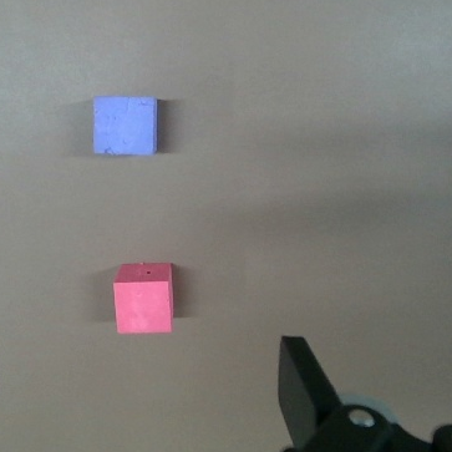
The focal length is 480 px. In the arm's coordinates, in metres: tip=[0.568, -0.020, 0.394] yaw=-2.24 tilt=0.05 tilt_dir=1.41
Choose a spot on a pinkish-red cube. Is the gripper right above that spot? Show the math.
Pinkish-red cube: at (145, 296)
Going straight down, the gripper lands at: (176, 194)
Gap right in the picture ≈ -0.033 m
Gap up in the picture ≈ -0.103 m
Picture right, in the arm's axes = (cos(yaw), sin(yaw)) = (cos(-2.24), sin(-2.24)) = (-0.620, -0.784)
Picture up, in the arm's axes = (-sin(yaw), cos(yaw)) = (0.784, -0.620)
Move = gap right × picture right + gap up × picture up = -0.033 × (-0.620, -0.784) + (-0.103) × (0.784, -0.620) = (-0.060, 0.090) m
New position = tip + move = (0.568, -0.020) + (-0.060, 0.090) = (0.508, 0.070) m
Distance to move = √((-0.060)² + 0.090²) = 0.108 m
Lined up (within 0.02 m)? 0.108 ≥ 0.02, so no
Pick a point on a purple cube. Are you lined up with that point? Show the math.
Purple cube: at (123, 126)
Going straight down, the gripper lands at: (176, 194)
Gap right in the picture ≈ -0.050 m
Gap up in the picture ≈ 0.079 m
Picture right, in the arm's axes = (cos(yaw), sin(yaw)) = (cos(-2.24), sin(-2.24)) = (-0.620, -0.784)
Picture up, in the arm's axes = (-sin(yaw), cos(yaw)) = (0.784, -0.620)
Move = gap right × picture right + gap up × picture up = -0.050 × (-0.620, -0.784) + 0.079 × (0.784, -0.620) = (0.093, -0.010) m
New position = tip + move = (0.568, -0.020) + (0.093, -0.010) = (0.661, -0.030) m
Distance to move = √(0.093² + (-0.010)²) = 0.094 m
Lined up (within 0.02 m)? 0.094 ≥ 0.02, so no
